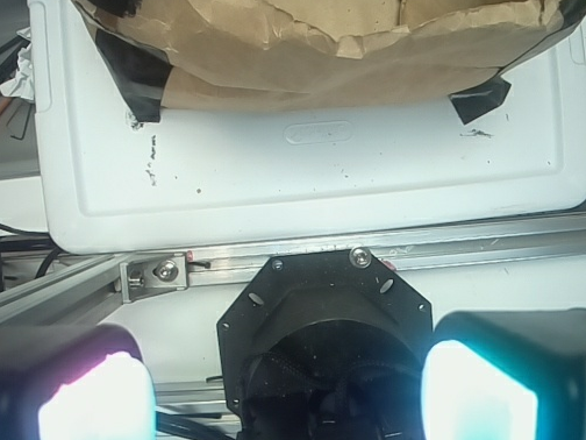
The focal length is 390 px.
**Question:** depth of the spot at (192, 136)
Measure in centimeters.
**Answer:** about 27.7 cm

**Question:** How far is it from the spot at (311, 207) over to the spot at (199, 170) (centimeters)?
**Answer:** about 8.6 cm

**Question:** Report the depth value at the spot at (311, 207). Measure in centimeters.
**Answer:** about 28.2 cm

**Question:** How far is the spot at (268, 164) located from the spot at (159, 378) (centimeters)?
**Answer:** about 19.6 cm

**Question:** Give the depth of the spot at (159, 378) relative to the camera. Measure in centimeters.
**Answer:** about 30.8 cm

